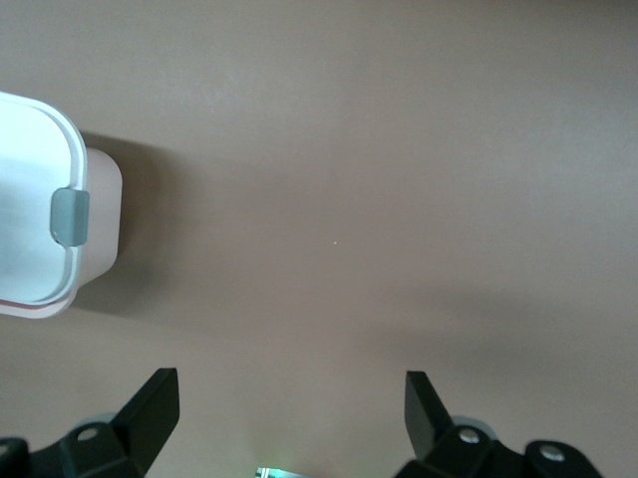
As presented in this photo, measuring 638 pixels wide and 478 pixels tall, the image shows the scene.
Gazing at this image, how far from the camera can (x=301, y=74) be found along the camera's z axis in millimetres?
538

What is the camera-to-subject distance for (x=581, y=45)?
50.7cm

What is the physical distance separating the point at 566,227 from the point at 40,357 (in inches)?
34.14

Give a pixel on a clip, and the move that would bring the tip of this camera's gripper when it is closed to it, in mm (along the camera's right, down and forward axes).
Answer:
(68, 216), offset (-273, -87, 264)

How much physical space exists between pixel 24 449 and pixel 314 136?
497 millimetres

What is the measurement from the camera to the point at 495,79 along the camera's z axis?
0.522m

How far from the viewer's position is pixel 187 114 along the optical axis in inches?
22.01

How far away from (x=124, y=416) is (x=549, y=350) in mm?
635

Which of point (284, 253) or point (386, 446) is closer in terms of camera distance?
point (284, 253)

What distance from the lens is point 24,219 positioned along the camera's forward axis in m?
0.448

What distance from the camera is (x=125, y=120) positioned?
567mm

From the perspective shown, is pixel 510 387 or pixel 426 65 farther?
pixel 510 387

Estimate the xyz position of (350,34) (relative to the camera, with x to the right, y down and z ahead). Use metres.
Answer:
(0.039, -0.282, 0.524)

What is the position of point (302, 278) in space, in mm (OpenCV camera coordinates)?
(-29, 58, 593)

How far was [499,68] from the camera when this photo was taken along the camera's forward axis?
1.701 feet

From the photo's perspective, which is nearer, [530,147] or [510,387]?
[530,147]

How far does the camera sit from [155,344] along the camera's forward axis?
2.074 ft

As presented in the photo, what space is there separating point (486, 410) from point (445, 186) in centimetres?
36.6
